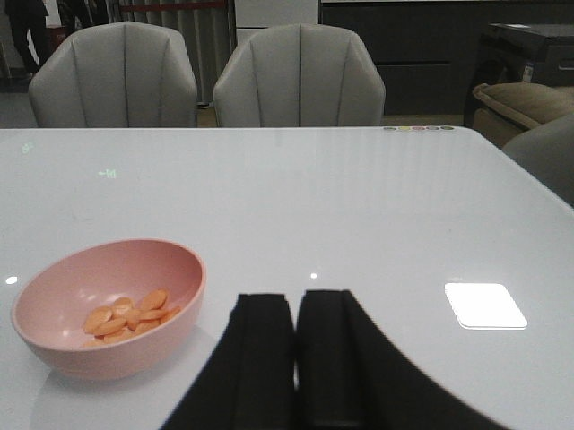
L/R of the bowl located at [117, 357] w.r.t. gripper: left
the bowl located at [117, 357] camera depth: 268 mm
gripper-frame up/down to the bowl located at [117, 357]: down: 110 mm
